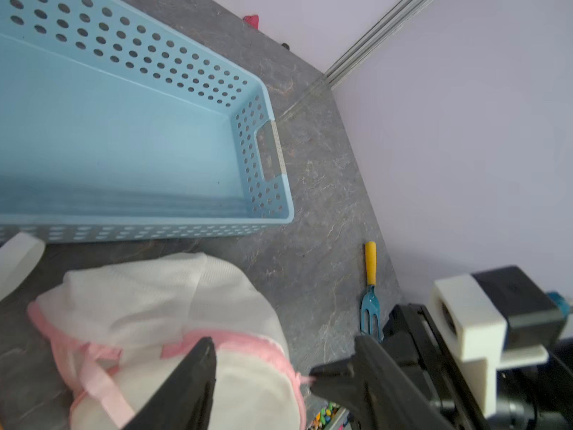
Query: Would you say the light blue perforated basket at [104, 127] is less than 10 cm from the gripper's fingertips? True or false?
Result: false
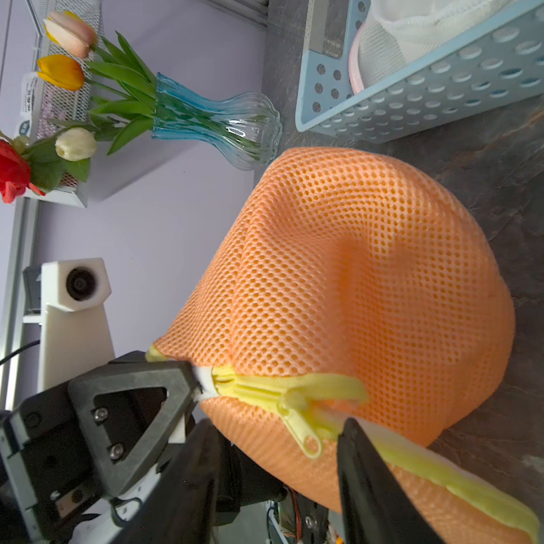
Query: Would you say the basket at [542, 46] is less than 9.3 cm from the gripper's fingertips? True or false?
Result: false
